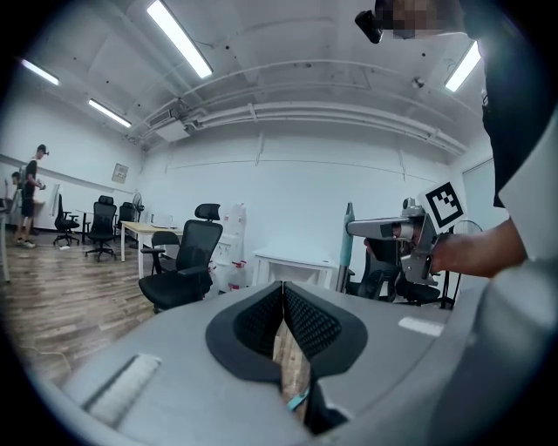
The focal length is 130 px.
Query: Where along the depth axis is the spot at pixel (275, 199), counting from the camera in cm? Say it as you would aloud.
Result: One hundred ninety-five centimetres
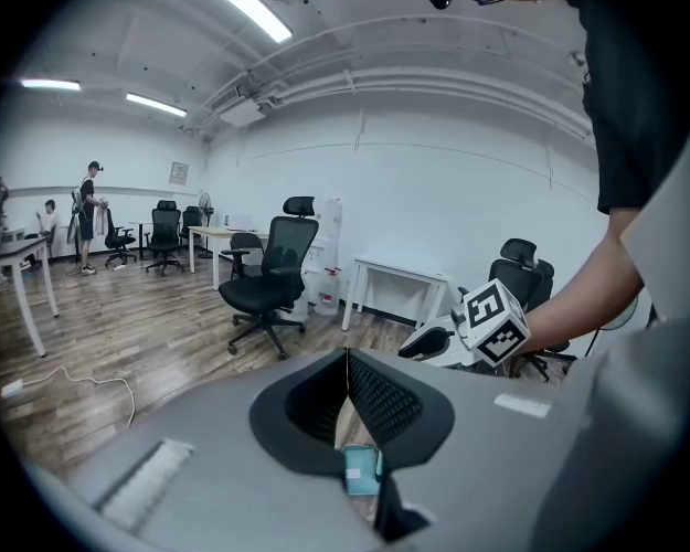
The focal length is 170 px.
Query: Where along the depth axis is the spot at pixel (224, 333), counting from the camera in cm? Say it as you would aloud.
Result: One hundred seventeen centimetres
